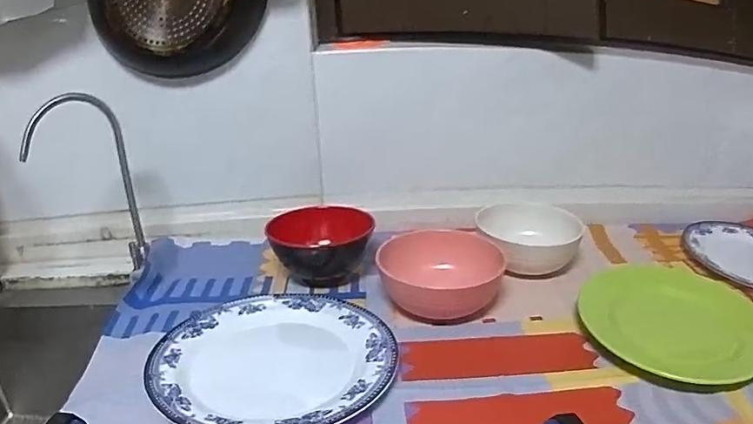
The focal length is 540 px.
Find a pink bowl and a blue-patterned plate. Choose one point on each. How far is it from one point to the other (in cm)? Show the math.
Pink bowl: at (462, 259), depth ≈ 52.7 cm
Blue-patterned plate: at (269, 366), depth ≈ 43.8 cm
Offset in the image plane ≈ 20.7 cm
Depth offset = 52.7 − 43.8 = 8.9 cm
Distance = √(offset in the image plane² + depth offset²) = √(20.7² + 8.9²) = 22.5 cm
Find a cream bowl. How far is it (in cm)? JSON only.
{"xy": [529, 248], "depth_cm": 50.3}
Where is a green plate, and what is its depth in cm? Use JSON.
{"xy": [669, 323], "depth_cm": 43.1}
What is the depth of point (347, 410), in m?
0.36
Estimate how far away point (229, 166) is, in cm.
64.6
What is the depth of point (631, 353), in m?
0.38
